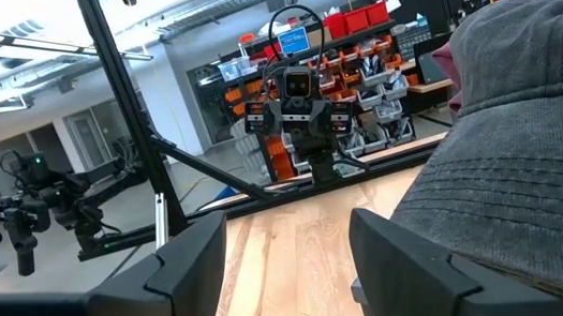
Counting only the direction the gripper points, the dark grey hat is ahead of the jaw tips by 1.1 centimeters.
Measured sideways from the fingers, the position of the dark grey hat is 7.4 centimeters to the right.
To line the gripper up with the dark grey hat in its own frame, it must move 0.3 centimeters up.
